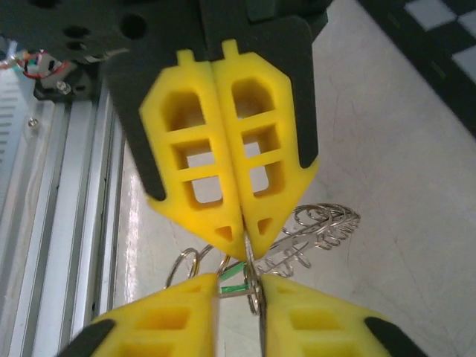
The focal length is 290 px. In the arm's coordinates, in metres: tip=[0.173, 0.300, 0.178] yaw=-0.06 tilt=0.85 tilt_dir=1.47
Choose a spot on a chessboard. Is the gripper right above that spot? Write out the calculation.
Chessboard: pixel (433, 31)
Going straight down, the gripper lands at: (230, 296)
Error right in the picture ≈ 0.213 m
Error up in the picture ≈ 0.257 m
Picture right, in the arm's axes = (cos(yaw), sin(yaw)) = (cos(-0.06), sin(-0.06)) = (0.998, -0.060)
Picture up, in the arm's axes = (-sin(yaw), cos(yaw)) = (0.060, 0.998)
Move = error right × picture right + error up × picture up = 0.213 × (0.998, -0.060) + 0.257 × (0.060, 0.998) = (0.228, 0.244) m
Goal = tip + move = (0.173, 0.300) + (0.228, 0.244) = (0.401, 0.544) m
Distance to move = √(0.228² + 0.244²) = 0.334 m
Lined up (within 0.02 m)? 0.334 ≥ 0.02, so no
